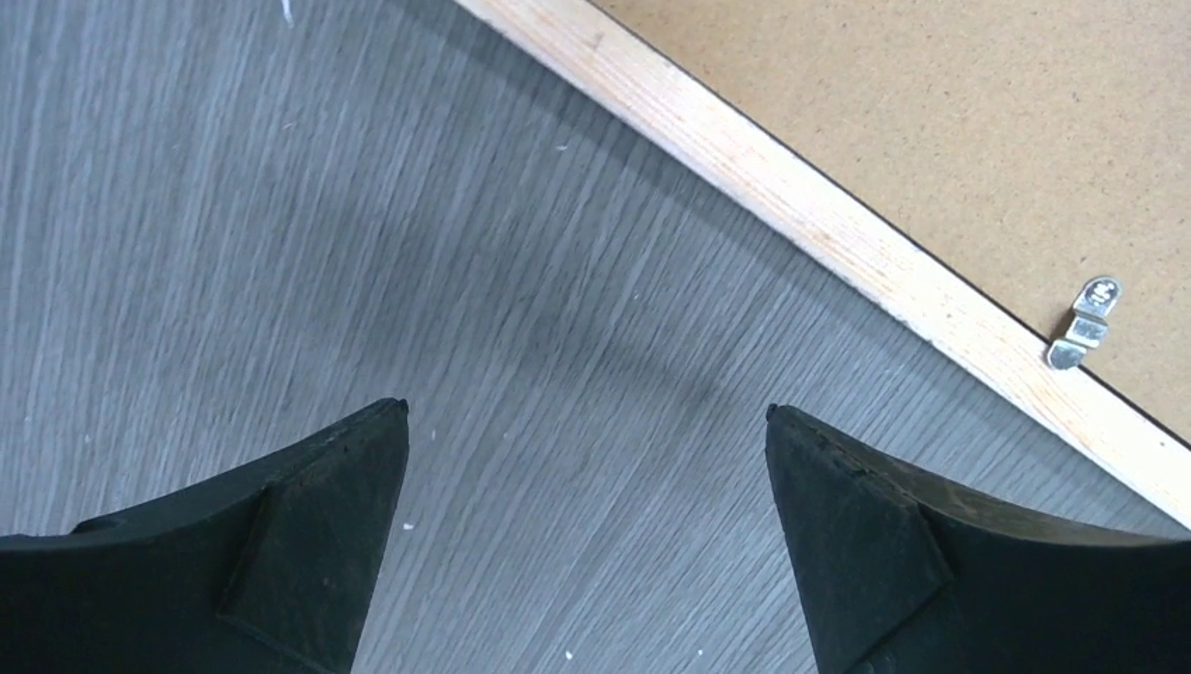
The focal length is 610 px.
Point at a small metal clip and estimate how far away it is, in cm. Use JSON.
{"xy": [1084, 333], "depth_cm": 13.8}
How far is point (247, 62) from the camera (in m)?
0.15
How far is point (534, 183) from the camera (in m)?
0.16
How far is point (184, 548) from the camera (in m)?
0.07
